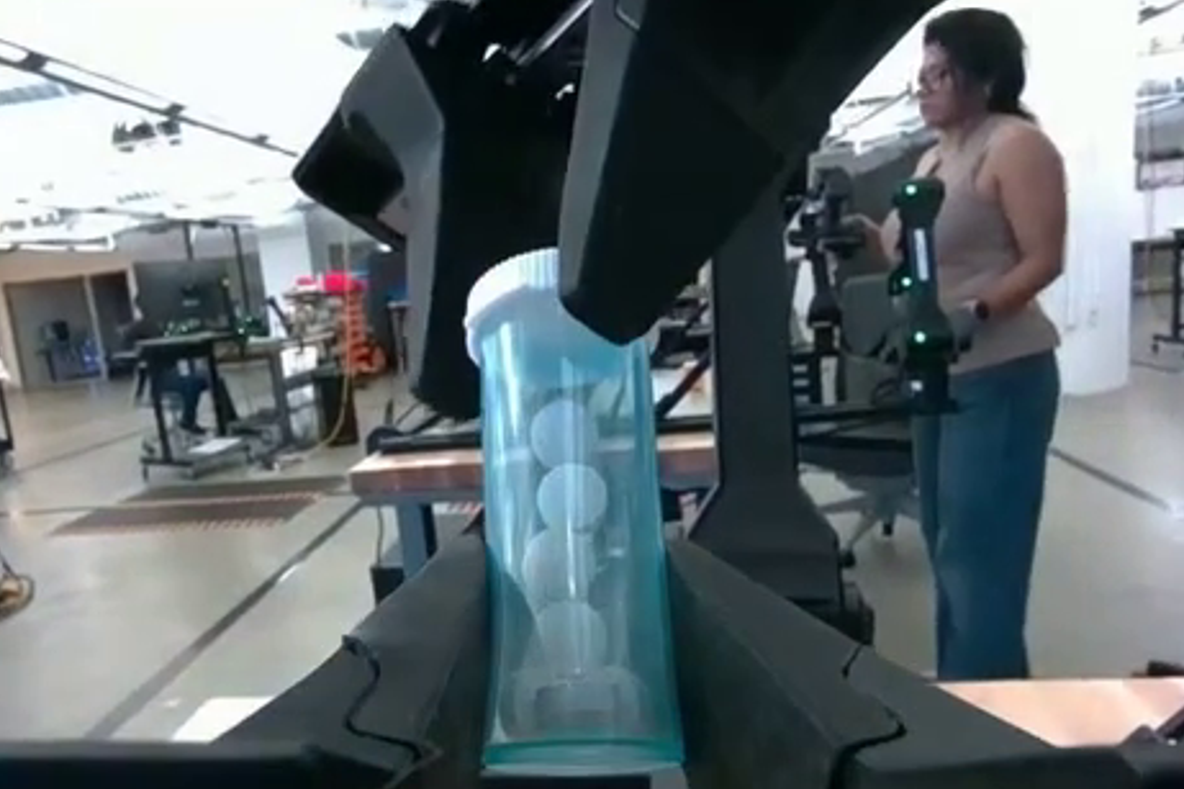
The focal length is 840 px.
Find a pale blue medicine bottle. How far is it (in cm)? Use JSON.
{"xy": [584, 690], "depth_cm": 9.0}
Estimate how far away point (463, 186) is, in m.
0.156
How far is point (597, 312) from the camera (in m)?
0.105
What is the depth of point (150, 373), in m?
5.337
